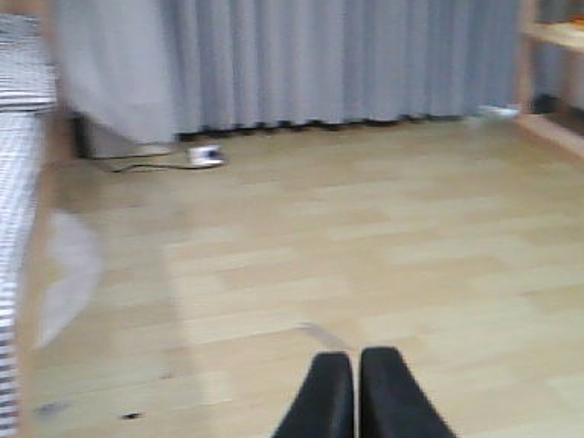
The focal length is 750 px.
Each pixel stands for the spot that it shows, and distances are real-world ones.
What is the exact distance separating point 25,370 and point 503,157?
2.368 meters

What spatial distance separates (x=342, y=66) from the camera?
11.160ft

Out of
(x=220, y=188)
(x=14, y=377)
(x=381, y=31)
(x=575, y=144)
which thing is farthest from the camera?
(x=381, y=31)

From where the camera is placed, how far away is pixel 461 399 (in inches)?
65.22

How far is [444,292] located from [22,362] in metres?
1.228

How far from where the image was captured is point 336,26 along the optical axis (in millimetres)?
3320

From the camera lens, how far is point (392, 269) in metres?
2.216

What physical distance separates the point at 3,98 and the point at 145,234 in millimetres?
639

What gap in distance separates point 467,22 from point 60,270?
221.8 cm

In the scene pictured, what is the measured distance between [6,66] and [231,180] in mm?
990

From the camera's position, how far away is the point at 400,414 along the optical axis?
98 millimetres

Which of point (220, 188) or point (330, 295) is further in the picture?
point (220, 188)

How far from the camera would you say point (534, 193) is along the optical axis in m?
2.765

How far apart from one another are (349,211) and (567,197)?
2.671 feet

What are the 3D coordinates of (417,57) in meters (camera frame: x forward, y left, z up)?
(3.510, -0.587, 0.759)

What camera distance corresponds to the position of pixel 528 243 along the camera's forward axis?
7.779 ft

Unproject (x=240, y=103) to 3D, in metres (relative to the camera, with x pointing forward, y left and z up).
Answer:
(3.395, 0.229, 0.517)

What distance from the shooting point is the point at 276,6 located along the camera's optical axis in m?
3.270

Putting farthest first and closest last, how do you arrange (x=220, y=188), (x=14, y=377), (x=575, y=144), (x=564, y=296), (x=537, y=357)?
1. (x=575, y=144)
2. (x=220, y=188)
3. (x=564, y=296)
4. (x=537, y=357)
5. (x=14, y=377)

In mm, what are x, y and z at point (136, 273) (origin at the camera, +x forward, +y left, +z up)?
(2220, 444, -158)

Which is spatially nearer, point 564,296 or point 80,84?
point 564,296

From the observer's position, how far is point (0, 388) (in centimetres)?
113.2

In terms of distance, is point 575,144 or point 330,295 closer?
point 330,295
